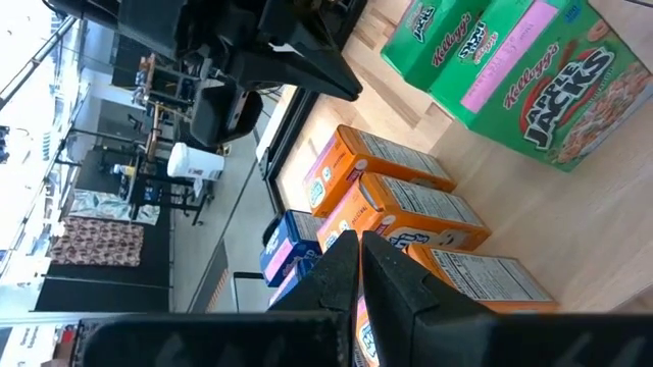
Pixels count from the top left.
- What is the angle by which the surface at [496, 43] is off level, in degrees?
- Around 5°
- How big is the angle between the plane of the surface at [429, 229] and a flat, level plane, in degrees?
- Around 87°
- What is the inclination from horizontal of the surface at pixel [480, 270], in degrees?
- Around 90°
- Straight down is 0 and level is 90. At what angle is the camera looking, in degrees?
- Around 56°
